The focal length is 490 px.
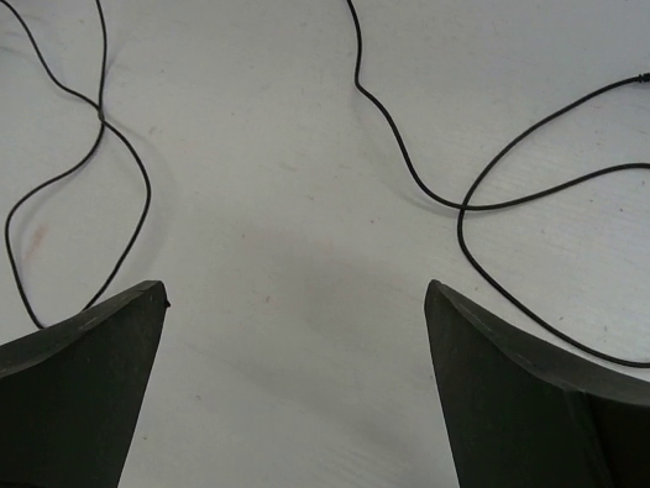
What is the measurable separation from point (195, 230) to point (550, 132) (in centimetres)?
20.7

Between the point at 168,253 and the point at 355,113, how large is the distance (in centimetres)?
14.1

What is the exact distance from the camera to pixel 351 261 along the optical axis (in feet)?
0.87

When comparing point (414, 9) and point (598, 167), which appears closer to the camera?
point (598, 167)

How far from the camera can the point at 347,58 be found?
0.30m

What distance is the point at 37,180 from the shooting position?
1.095 feet

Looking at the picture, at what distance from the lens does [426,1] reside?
0.30m

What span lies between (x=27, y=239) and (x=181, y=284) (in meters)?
0.13

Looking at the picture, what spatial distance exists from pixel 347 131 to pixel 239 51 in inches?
3.96

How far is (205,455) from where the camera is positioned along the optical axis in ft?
0.84

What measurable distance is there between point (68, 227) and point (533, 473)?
316 millimetres

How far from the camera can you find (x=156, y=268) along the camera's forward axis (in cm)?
29.2

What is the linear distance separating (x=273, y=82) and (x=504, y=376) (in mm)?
260

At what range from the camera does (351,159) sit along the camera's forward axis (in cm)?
28.1

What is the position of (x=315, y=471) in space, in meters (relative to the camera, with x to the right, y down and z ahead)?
(-0.005, 0.113, 0.240)

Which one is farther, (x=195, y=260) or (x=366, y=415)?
(x=195, y=260)

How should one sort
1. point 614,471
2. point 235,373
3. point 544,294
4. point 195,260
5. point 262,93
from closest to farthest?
1. point 614,471
2. point 544,294
3. point 235,373
4. point 195,260
5. point 262,93

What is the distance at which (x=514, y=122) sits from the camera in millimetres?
263

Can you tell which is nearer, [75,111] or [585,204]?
[585,204]

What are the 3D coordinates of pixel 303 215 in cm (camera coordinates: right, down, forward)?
(-1.3, -1.6, 27.8)

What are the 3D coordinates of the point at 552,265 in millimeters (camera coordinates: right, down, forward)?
(112, 10, 240)

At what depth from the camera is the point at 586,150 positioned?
0.25 metres

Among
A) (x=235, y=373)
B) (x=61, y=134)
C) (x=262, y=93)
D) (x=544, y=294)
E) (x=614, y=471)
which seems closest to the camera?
(x=614, y=471)
